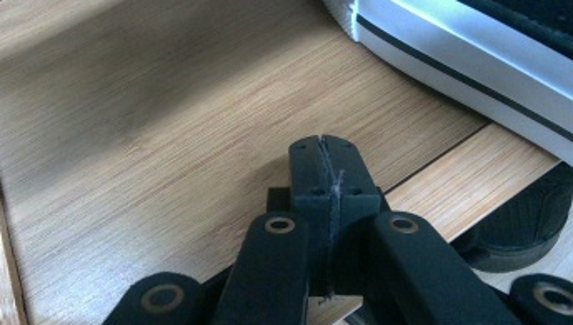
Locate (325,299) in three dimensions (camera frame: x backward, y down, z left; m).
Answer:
(-0.084, 0.032, -0.009)

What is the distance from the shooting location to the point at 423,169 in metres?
0.11

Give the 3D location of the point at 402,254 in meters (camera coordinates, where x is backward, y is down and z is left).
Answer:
(-0.064, 0.016, -0.020)

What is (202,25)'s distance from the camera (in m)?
0.15

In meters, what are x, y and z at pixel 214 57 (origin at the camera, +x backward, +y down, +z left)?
(-0.143, -0.042, 0.029)

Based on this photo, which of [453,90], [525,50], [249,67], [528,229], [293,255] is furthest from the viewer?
[528,229]

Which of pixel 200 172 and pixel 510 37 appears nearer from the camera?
pixel 510 37

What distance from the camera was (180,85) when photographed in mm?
139

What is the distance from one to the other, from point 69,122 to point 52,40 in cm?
5.0

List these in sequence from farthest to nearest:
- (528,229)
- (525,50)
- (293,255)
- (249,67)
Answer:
(528,229)
(249,67)
(525,50)
(293,255)

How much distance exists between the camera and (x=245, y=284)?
0.190ft

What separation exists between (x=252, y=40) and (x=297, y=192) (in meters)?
0.09

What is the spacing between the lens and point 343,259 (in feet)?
0.26

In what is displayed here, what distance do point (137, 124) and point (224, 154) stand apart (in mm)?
37

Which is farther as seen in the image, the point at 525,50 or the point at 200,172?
the point at 200,172

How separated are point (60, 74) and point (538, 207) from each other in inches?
9.90

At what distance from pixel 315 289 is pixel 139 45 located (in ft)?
0.41

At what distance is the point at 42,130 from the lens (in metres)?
0.14

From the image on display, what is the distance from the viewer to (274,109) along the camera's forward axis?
0.13 metres

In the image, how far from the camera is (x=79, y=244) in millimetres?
115

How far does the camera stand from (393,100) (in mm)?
123

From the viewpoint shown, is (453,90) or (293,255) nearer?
(293,255)

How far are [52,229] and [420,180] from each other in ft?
0.39
